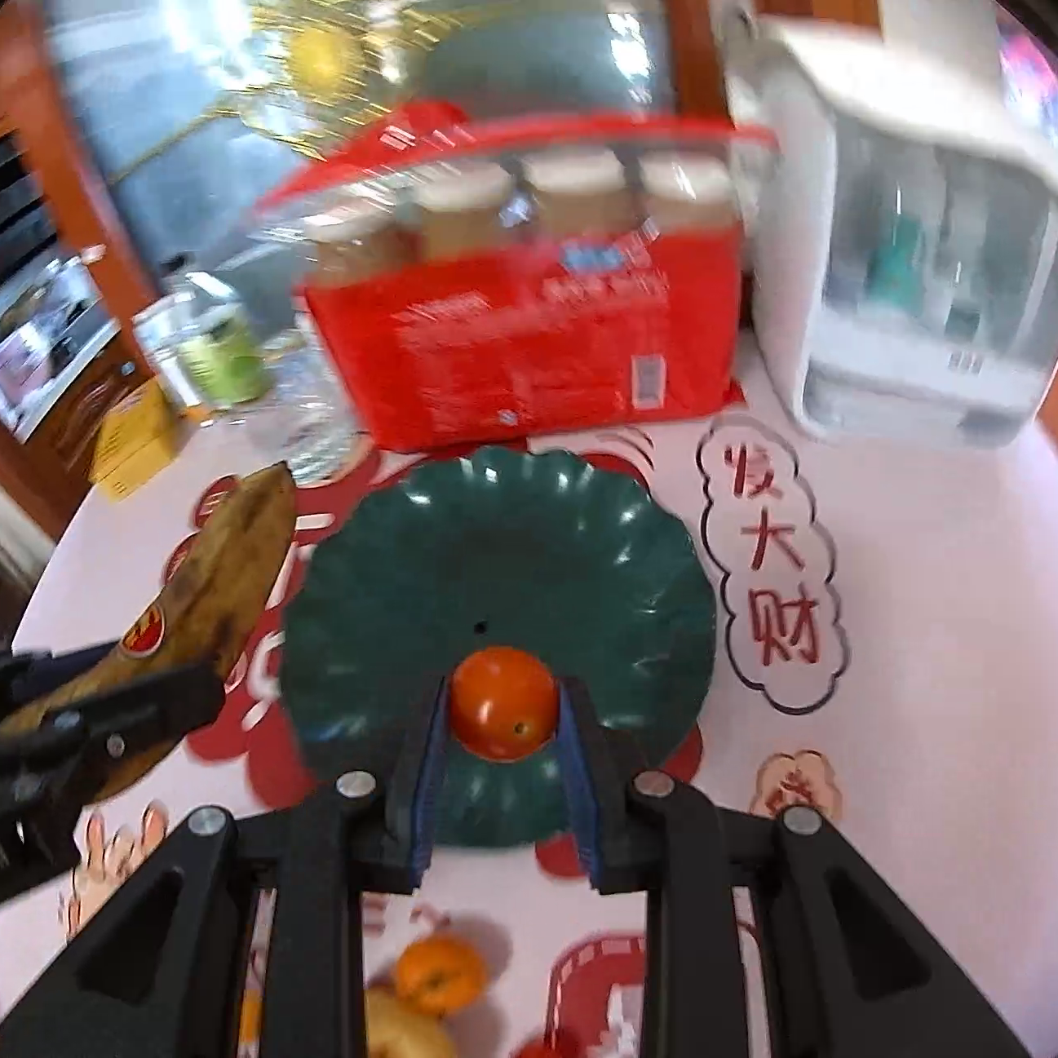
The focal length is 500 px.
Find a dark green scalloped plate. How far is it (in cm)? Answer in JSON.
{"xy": [551, 555], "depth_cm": 28.7}
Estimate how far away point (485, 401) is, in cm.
32.6
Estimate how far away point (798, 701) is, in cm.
21.9
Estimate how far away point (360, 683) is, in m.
0.265
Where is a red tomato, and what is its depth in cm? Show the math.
Location: (502, 691)
Endpoints: (504, 646), (504, 761)
Span in pixels = 761 - 646 = 115 px
Actual span ≈ 2.8 cm
Distance from the camera = focal length × actual span / span in pixels = 500 × 2.8 / 115 = 12.2 cm
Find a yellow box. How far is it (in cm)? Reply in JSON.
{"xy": [135, 440], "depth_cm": 42.7}
